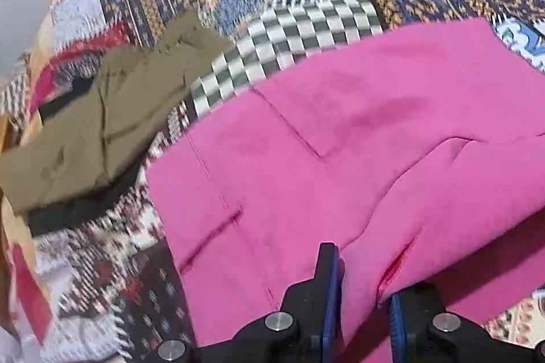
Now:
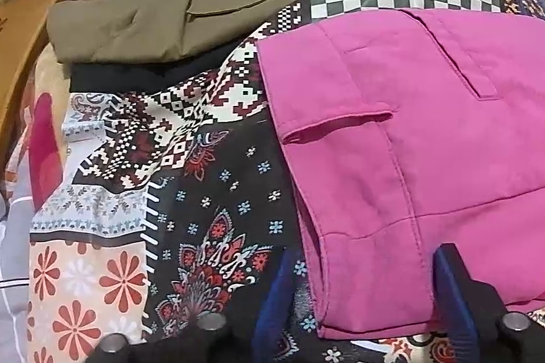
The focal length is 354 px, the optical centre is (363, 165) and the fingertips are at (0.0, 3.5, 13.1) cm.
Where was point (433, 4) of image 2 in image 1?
[305, 55]
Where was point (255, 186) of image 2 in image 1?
[171, 306]
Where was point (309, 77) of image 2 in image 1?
[184, 198]
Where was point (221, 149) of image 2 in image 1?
[145, 275]
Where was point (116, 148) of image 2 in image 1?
[83, 280]
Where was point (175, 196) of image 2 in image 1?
[128, 319]
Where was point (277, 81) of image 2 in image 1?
[164, 210]
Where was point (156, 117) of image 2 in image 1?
[107, 240]
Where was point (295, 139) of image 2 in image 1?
[186, 268]
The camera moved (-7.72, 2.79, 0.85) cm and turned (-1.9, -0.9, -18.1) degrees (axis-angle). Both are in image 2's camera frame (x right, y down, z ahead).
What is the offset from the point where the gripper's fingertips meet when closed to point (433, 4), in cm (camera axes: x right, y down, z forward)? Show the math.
Same point in image 1: (305, 55)
Lens distortion: too large to triangulate
Estimated depth ~ 29.8 cm
Right of the camera ~ 6.5 cm
Down from the camera ~ -14.9 cm
Offset = (right, down, depth) - fingertips = (6.5, -14.9, 29.8) - (0.0, 3.5, 13.1) = (6.5, -18.4, 16.7) cm
Is that point where the fingertips would close? no
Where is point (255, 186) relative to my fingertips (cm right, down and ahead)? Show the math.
Same point in image 1: (171, 306)
Lens distortion: too large to triangulate
Estimated depth ~ 16.9 cm
Right of the camera = (x - centre x) * depth / focal length = (255 - 363) * 16.9 / 354 = -5.2 cm
Down from the camera = (y - centre y) * depth / focal length = (186 - 165) * 16.9 / 354 = 1.0 cm
Offset = (right, down, depth) - fingertips = (-5.2, 1.0, 16.9) - (0.0, 3.5, 13.1) = (-5.2, -2.5, 3.8) cm
Is that point where the fingertips would close? no
